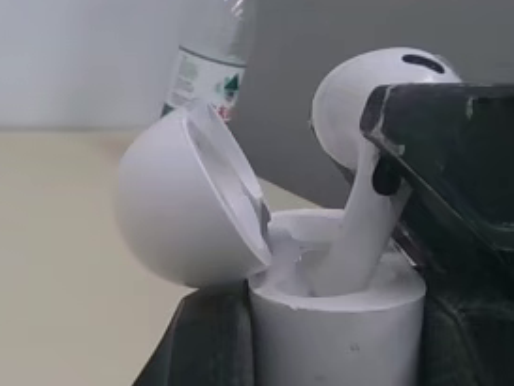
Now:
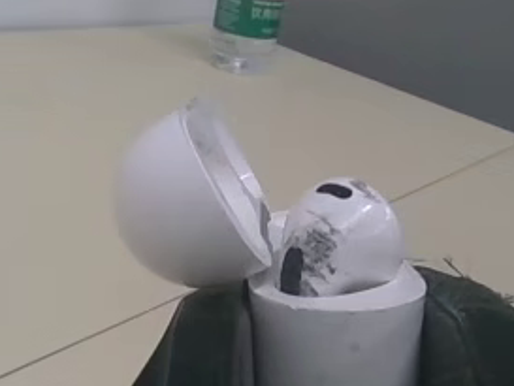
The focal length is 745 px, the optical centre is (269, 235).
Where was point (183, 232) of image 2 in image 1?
moved
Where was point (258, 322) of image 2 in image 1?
on the gripper
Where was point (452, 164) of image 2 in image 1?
hidden
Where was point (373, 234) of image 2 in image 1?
moved
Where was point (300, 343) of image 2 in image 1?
moved
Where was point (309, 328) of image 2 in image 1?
moved
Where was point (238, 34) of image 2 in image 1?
hidden
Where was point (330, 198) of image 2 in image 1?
moved
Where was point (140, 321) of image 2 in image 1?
out of view
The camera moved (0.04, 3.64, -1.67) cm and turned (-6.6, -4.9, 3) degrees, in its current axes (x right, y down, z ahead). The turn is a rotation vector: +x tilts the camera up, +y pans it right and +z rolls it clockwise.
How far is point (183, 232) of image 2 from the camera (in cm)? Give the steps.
Same point in image 1: it moved, so can't triangulate
Depth by eye ≈ 8.2 cm
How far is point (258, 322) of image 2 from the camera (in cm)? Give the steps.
Same point in image 1: it moves with the camera, so can't triangulate
Depth by eye ≈ 8.1 cm
